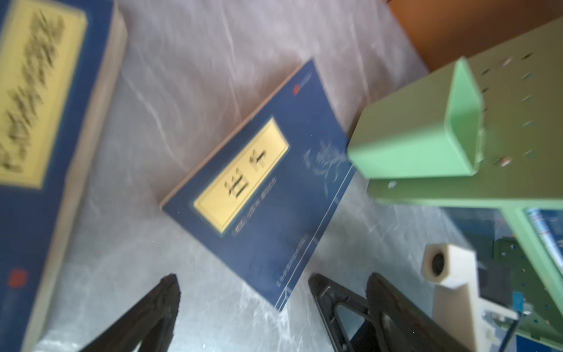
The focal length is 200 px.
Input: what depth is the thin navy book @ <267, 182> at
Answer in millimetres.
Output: Roughly 170 millimetres.
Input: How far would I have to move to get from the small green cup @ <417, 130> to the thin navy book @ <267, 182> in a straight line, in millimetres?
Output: Straight line: 137 millimetres.
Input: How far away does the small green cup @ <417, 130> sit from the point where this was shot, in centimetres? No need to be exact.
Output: 17 centimetres.
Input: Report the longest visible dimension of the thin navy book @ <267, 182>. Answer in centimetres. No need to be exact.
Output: Roughly 18 centimetres at its longest.
